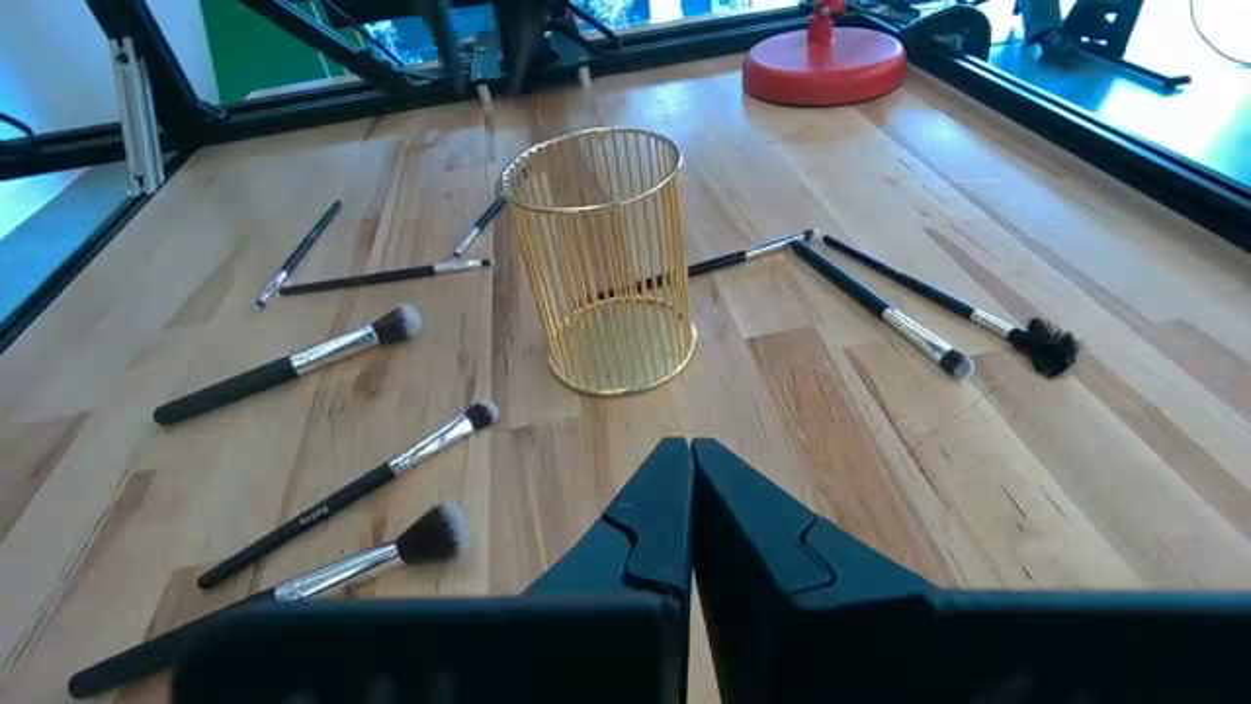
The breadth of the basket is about 2.8 in.
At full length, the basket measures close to 5.1 in.
